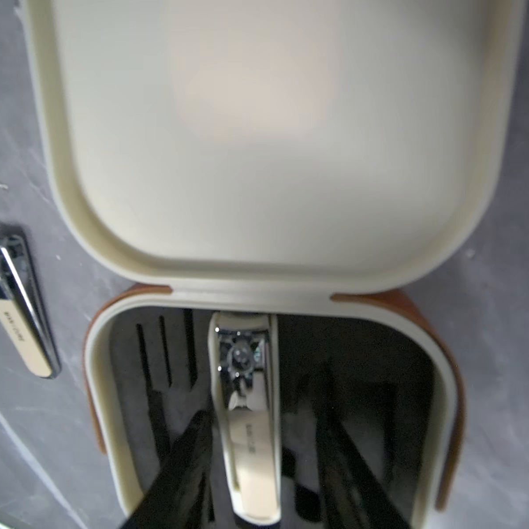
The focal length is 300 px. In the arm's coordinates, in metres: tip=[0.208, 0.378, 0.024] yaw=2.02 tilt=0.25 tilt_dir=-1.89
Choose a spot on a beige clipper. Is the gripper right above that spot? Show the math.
Beige clipper: at (254, 457)
Going straight down, the gripper lands at: (248, 430)
Offset right in the picture ≈ 0.002 m
Offset up in the picture ≈ -0.010 m
Picture right, in the arm's axes = (cos(yaw), sin(yaw)) = (cos(2.02), sin(2.02)) = (-0.434, 0.901)
Picture up, in the arm's axes = (-sin(yaw), cos(yaw)) = (-0.901, -0.434)
Move = offset right · picture right + offset up · picture up = 0.002 · (-0.434, 0.901) + (-0.010) · (-0.901, -0.434) = (0.008, 0.006) m
New position = tip + move = (0.208, 0.378) + (0.008, 0.006) = (0.216, 0.384) m
Distance to move = √(0.008² + 0.006²) = 0.010 m
Lined up (within 0.02 m)? 0.010 < 0.02, so yes
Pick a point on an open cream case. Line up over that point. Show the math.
Open cream case: at (276, 137)
Going straight down, the gripper lands at: (248, 430)
Offset right in the picture ≈ 0.005 m
Offset up in the picture ≈ 0.082 m
Picture right, in the arm's axes = (cos(yaw), sin(yaw)) = (cos(2.02), sin(2.02)) = (-0.434, 0.901)
Picture up, in the arm's axes = (-sin(yaw), cos(yaw)) = (-0.901, -0.434)
Move = offset right · picture right + offset up · picture up = 0.005 · (-0.434, 0.901) + 0.082 · (-0.901, -0.434) = (-0.076, -0.031) m
New position = tip + move = (0.208, 0.378) + (-0.076, -0.031) = (0.132, 0.347) m
Distance to move = √((-0.076)² + (-0.031)²) = 0.082 m
Lined up already (within 0.02 m)? 0.082 ≥ 0.02, so no
